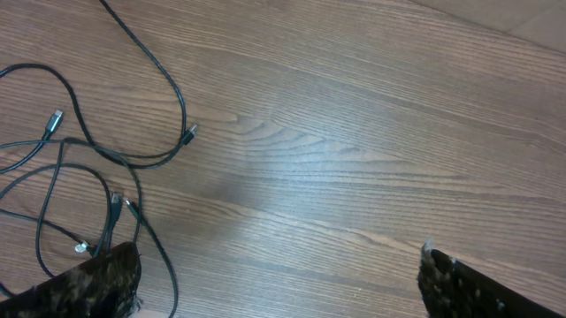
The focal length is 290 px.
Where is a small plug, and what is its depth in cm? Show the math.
Location: (56, 119)
Edges: (48, 134), (60, 110)
Apparent span = sqrt((60 - 48)**2 + (134 - 110)**2) = 27 px
True span ~ 3.4 cm
Distance = focal length * true span / apparent span = 290 * 3.4 / 27 = 36.5 cm
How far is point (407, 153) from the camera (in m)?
0.444
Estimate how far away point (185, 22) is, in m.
0.405
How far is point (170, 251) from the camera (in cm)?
38.6
